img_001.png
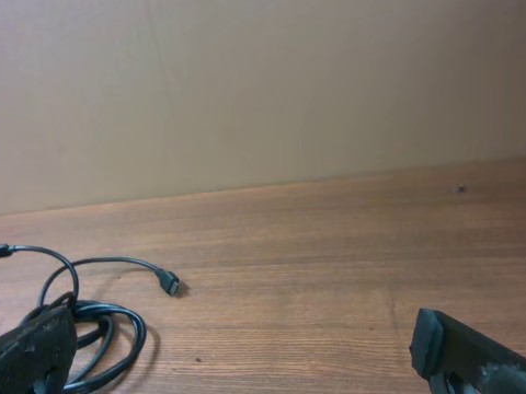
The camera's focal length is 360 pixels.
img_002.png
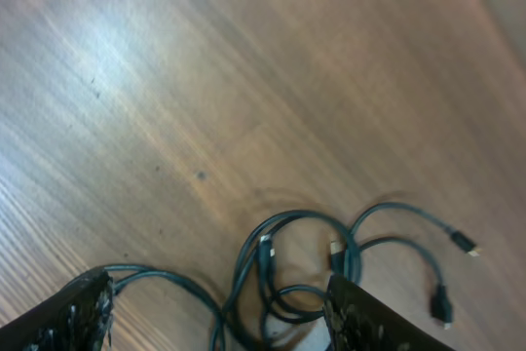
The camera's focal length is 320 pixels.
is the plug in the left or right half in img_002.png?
right
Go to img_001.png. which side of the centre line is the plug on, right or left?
left
